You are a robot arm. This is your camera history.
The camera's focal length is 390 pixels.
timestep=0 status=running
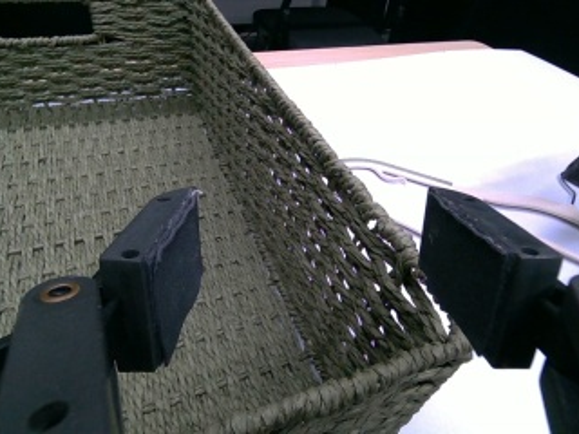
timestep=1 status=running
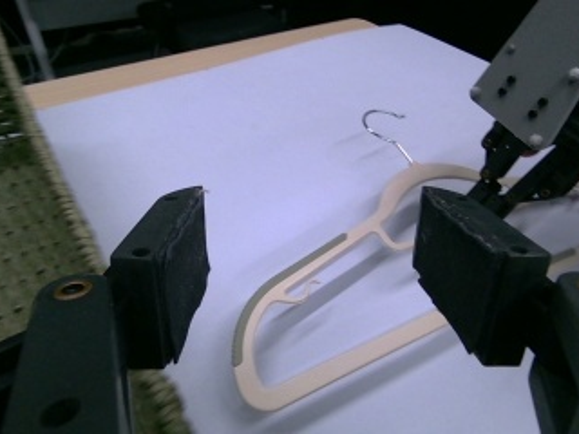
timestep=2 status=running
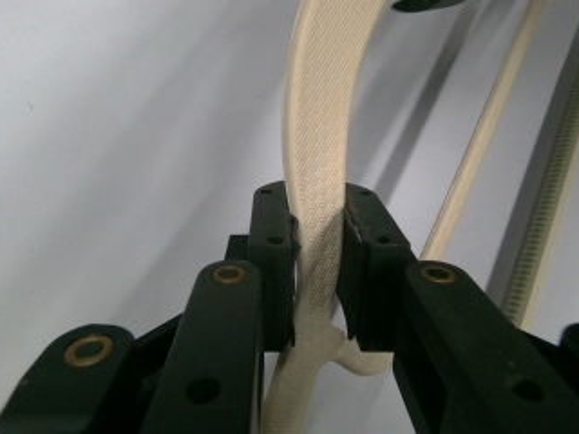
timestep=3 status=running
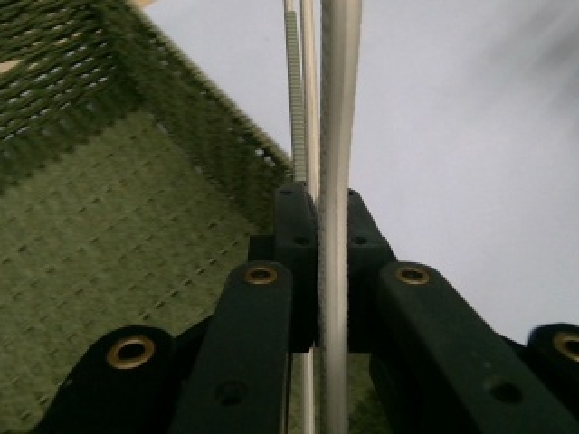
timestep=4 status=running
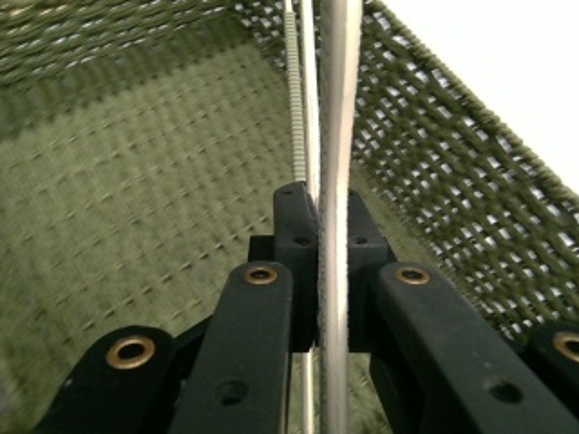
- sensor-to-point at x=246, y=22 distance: 0.345 metres
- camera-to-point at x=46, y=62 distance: 0.285 metres
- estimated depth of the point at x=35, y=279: 0.242 metres
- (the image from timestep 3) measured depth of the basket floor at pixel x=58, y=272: 0.282 metres
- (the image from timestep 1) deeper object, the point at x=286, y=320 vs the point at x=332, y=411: the point at x=286, y=320
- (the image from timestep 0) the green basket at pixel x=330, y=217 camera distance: 0.183 metres
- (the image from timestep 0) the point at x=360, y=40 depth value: 1.245 metres
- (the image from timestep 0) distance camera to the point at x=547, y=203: 0.379 metres
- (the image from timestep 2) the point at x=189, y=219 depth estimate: 0.128 metres
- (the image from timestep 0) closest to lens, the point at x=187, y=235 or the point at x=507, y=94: the point at x=187, y=235
